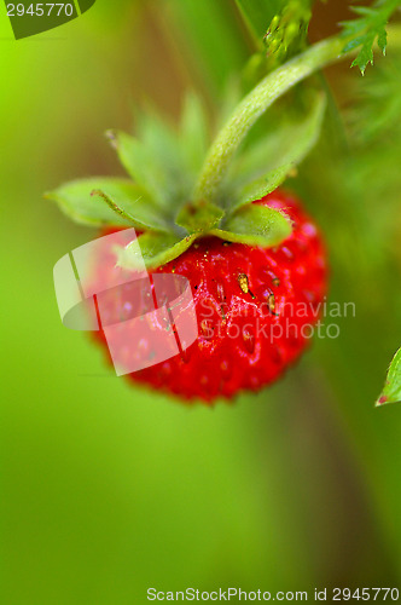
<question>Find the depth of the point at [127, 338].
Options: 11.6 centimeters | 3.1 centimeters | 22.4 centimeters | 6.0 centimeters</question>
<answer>6.0 centimeters</answer>
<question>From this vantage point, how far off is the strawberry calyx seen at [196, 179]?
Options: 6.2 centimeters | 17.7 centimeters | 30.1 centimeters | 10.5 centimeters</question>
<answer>6.2 centimeters</answer>
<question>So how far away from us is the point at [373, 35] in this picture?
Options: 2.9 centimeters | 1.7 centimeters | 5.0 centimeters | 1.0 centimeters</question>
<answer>5.0 centimeters</answer>
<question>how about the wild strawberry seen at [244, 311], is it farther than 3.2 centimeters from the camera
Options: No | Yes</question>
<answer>Yes</answer>
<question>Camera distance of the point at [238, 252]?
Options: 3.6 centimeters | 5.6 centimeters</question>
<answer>5.6 centimeters</answer>
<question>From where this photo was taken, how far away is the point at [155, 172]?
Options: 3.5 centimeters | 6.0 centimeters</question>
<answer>6.0 centimeters</answer>
